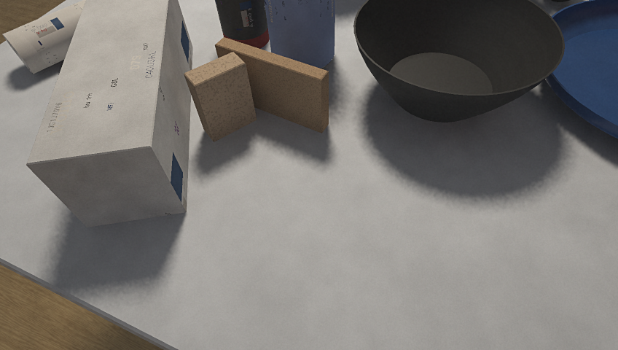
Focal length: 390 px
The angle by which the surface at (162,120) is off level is 90°.
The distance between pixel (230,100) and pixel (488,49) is 24.8 centimetres.
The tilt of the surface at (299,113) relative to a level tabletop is 90°.
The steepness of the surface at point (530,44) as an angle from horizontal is 62°.
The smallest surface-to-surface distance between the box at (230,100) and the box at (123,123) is 1.3 centimetres.
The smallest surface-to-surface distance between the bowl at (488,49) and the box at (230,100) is 9.1 centimetres.
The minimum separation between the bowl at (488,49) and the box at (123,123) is 15.1 centimetres.
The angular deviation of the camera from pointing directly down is 37°.
